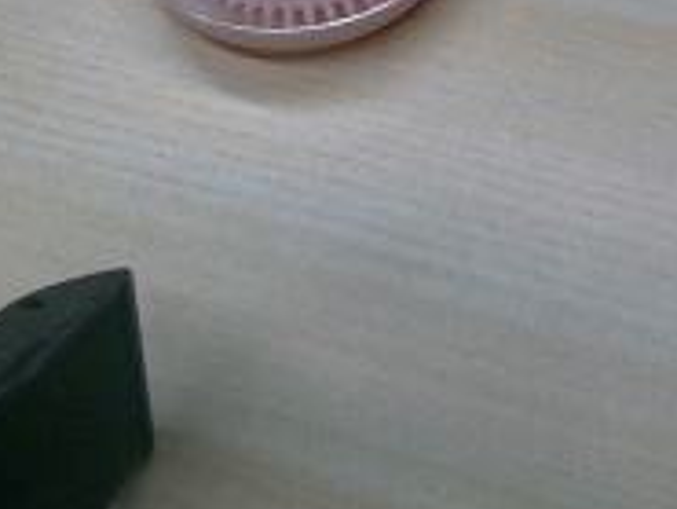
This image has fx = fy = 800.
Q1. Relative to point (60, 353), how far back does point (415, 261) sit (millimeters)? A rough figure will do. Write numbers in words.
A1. Thirty-five millimetres.

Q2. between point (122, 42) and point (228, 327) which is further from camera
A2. Point (122, 42).

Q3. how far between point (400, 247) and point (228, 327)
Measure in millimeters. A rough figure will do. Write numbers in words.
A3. Twenty-five millimetres.

